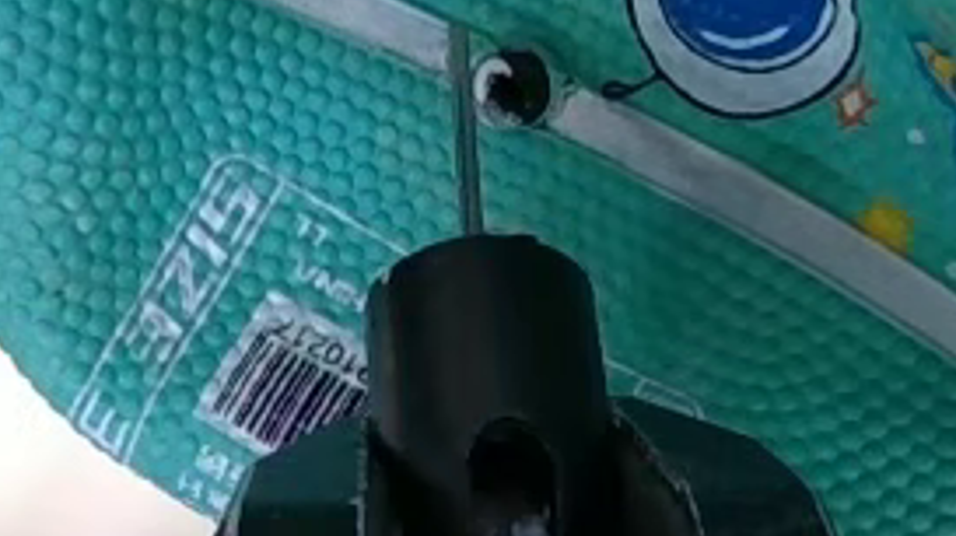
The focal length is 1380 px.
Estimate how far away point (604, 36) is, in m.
0.124
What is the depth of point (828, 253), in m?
0.120
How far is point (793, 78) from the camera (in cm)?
11.5
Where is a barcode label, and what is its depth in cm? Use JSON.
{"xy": [295, 376], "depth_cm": 14.1}
